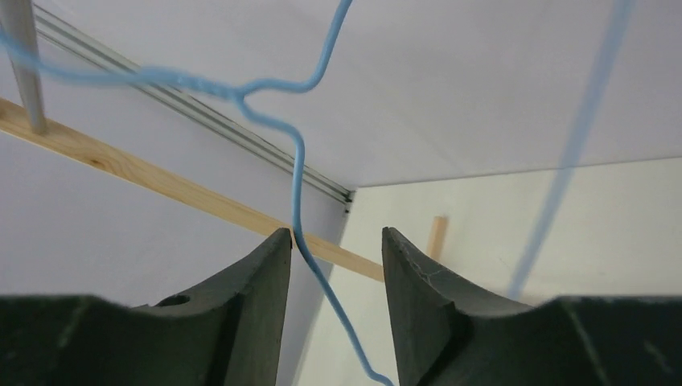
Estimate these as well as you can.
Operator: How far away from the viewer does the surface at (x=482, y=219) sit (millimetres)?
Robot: It's roughly 588 millimetres from the lens.
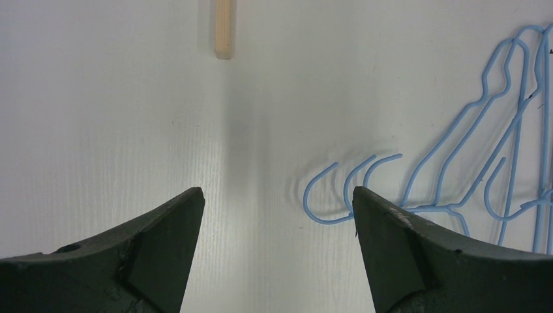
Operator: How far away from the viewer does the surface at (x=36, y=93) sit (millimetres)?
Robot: It's roughly 243 millimetres from the lens.
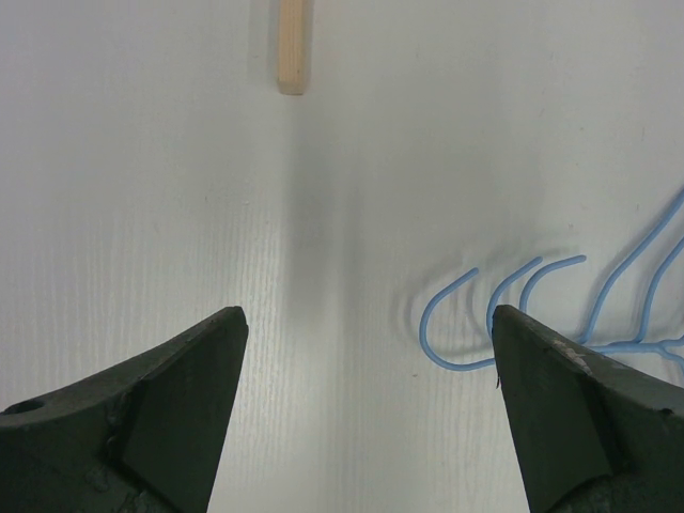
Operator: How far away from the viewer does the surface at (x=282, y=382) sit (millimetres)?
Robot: It's roughly 268 millimetres from the lens.
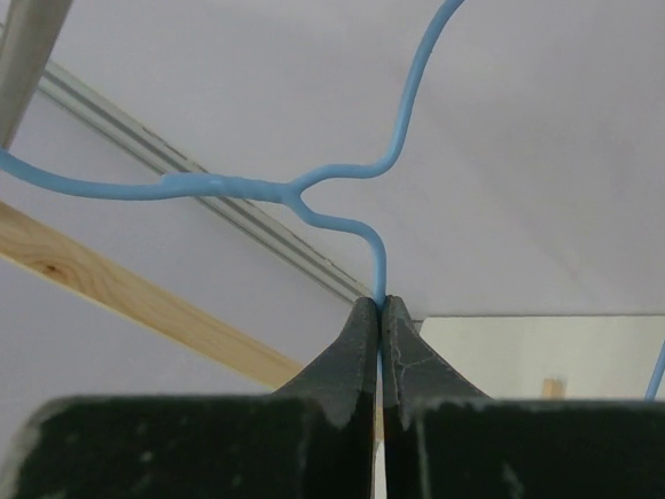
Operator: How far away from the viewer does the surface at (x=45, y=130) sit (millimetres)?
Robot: It's roughly 623 millimetres from the lens.
